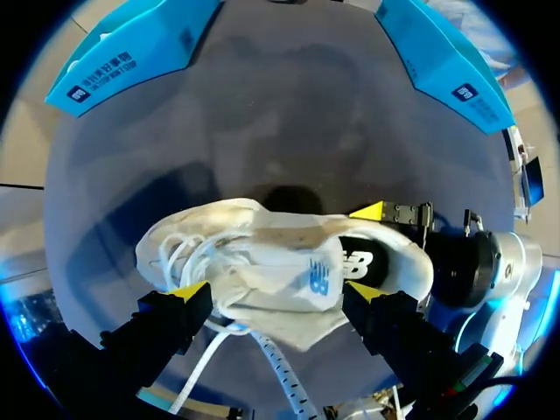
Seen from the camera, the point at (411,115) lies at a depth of 21.7 centimeters.
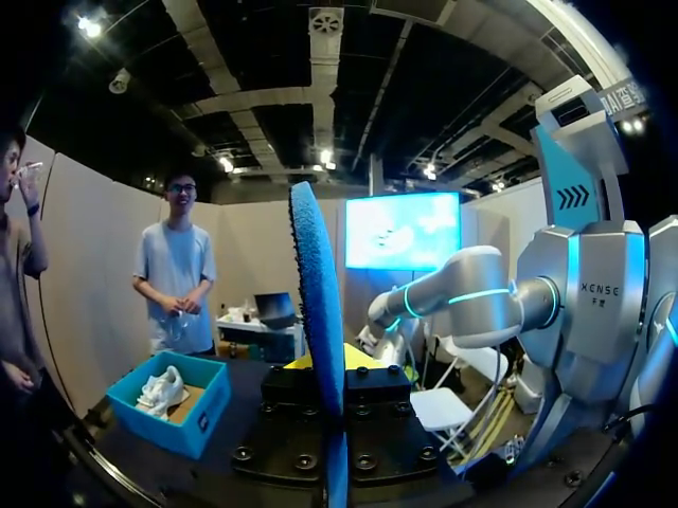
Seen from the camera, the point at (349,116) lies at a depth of 406.7 centimeters.
